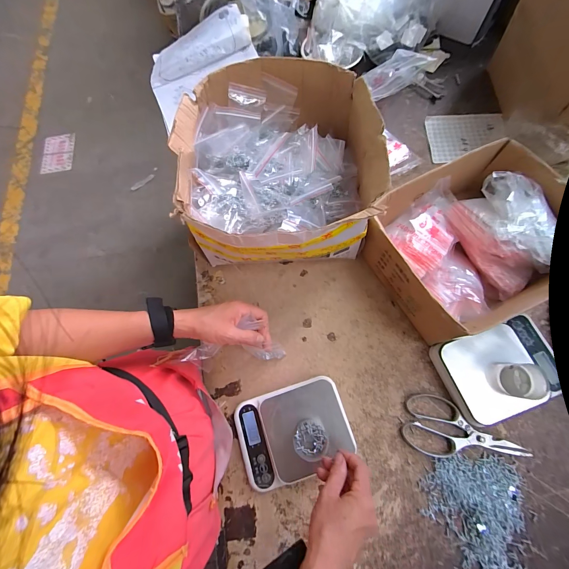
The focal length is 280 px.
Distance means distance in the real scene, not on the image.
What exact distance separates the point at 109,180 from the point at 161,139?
1.807 feet

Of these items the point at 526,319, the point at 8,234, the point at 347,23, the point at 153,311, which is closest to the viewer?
the point at 153,311

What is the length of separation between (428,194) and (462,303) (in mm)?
229

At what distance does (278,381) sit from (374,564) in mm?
315

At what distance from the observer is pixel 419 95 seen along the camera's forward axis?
725 mm

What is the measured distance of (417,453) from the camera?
47.9 centimetres

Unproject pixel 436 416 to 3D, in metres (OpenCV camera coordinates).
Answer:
(0.271, 0.234, 0.490)

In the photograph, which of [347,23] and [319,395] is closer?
[319,395]

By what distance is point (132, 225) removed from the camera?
5.886 ft

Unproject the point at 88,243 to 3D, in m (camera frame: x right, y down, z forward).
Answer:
(-1.272, -0.265, 1.792)

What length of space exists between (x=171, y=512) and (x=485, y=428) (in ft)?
1.674

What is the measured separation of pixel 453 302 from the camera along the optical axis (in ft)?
1.594

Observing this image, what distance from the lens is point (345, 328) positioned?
0.550m

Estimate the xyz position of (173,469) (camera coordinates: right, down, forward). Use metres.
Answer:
(-0.123, 0.204, 0.304)

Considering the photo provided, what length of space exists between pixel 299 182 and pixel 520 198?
0.396m

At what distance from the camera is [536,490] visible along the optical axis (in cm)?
45.4

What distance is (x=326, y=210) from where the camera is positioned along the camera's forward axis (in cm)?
50.7

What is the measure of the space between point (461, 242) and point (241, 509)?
24.85 inches

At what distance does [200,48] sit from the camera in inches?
30.45

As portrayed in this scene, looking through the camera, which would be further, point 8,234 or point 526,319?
point 8,234

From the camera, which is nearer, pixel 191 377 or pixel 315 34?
pixel 191 377

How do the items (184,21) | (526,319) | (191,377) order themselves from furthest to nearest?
(184,21) > (526,319) > (191,377)

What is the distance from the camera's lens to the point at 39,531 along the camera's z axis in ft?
0.560
